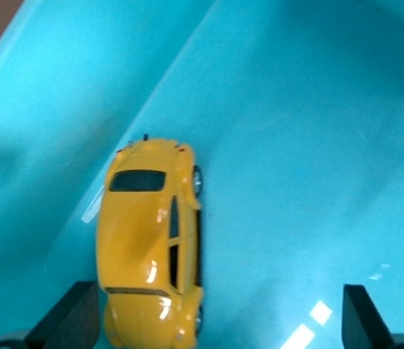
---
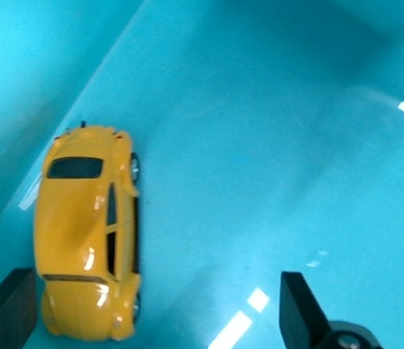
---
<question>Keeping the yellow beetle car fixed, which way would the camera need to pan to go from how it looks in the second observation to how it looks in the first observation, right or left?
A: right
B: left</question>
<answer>B</answer>
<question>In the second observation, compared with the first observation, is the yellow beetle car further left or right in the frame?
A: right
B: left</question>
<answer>B</answer>
